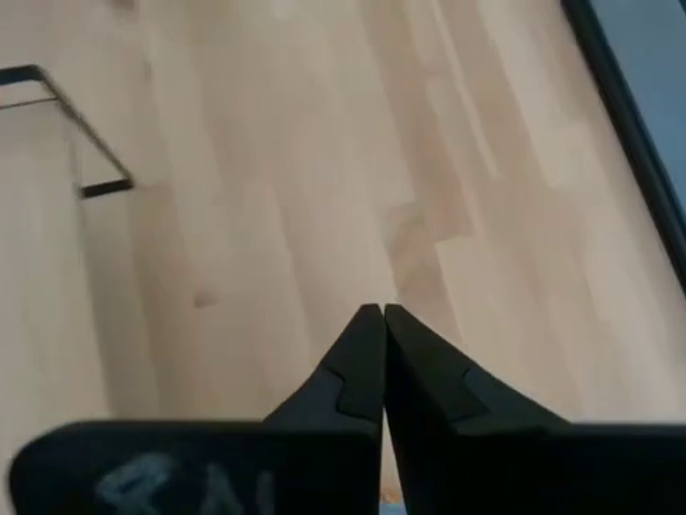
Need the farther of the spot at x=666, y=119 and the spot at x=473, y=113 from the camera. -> The spot at x=666, y=119.
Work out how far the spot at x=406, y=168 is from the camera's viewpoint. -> 18.9 inches.
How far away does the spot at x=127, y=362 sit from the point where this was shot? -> 16.0 inches.
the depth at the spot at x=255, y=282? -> 17.1 inches.
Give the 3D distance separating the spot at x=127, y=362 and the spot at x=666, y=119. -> 69.1 inches.
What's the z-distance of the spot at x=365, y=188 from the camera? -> 18.5 inches.
